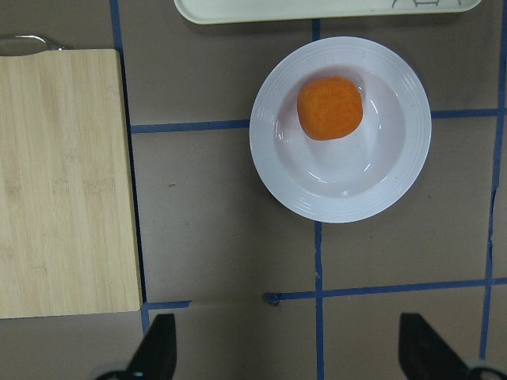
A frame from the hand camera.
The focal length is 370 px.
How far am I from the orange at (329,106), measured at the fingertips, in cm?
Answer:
29.1 centimetres.
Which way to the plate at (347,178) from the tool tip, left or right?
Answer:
Right.
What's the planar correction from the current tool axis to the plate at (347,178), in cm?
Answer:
10.4 centimetres right / 3.8 centimetres up.
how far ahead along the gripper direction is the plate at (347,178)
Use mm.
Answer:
322 millimetres.
